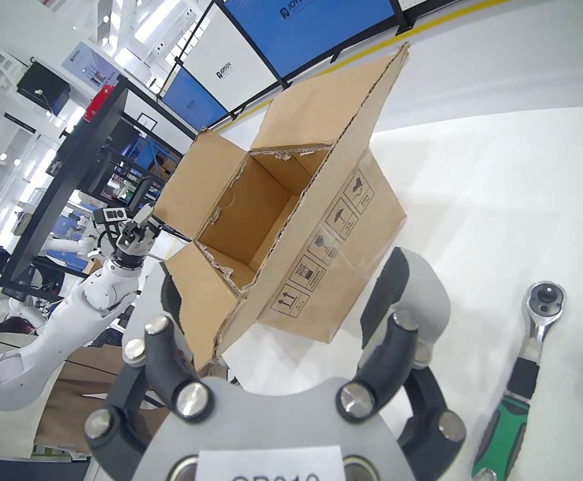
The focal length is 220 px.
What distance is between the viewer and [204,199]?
461 millimetres

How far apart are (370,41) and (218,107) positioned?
271.3 cm

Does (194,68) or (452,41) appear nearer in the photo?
(452,41)

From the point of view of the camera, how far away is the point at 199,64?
3.078m

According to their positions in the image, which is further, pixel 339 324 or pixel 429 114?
pixel 429 114

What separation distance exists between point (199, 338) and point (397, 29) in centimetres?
262.6

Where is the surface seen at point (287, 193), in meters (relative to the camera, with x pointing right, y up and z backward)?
(0.004, 0.110, -0.529)

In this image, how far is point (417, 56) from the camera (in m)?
1.396

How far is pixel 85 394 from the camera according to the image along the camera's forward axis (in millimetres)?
685

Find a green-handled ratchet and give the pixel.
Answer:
(529,359)

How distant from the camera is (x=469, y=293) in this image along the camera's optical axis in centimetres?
25.1

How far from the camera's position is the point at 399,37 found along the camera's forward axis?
1638 mm

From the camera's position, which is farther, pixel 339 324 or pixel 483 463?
pixel 339 324

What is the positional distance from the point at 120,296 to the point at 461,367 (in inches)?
26.32

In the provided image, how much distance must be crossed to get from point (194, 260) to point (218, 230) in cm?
10.0

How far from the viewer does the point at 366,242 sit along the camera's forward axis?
0.998 feet

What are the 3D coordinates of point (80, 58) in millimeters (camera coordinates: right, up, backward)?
(-2616, 2347, -2505)

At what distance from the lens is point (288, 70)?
263.5cm
